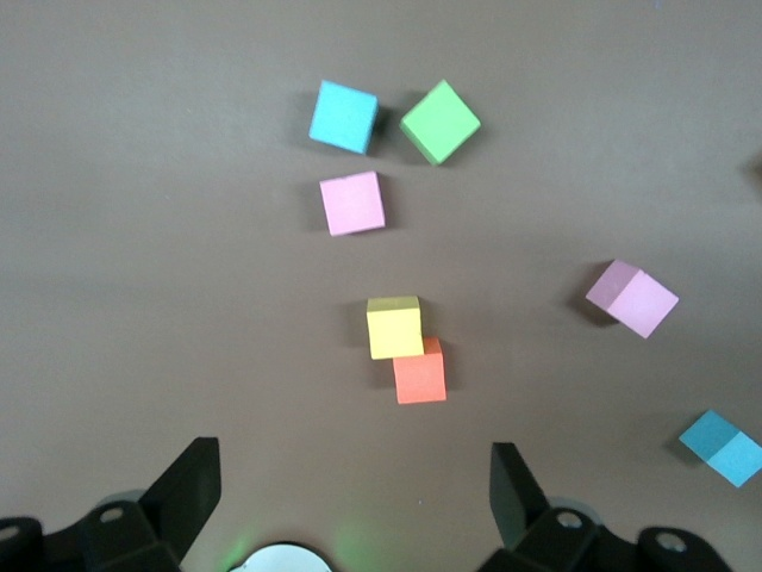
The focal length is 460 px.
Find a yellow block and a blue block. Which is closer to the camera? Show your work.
Yellow block: pixel (395, 336), depth ≈ 54.8 cm
Blue block: pixel (345, 110), depth ≈ 48.5 cm
Depths: 48.5 < 54.8
Closer: blue block
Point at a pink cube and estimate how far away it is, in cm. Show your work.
Location: (625, 292)
Edge pixels: (602, 275), (661, 319)
Size in the image = √((661 − 602)² + (319 − 275)²) = 74 px
Real size ≈ 8.3 cm
Depth = focal length × real size / size in the image = 460 × 8.3 / 74 = 51.6 cm
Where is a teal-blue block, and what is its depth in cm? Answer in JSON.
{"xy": [739, 459], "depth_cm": 57.9}
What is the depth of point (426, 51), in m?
0.53
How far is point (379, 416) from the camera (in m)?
0.64
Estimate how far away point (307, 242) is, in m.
0.58
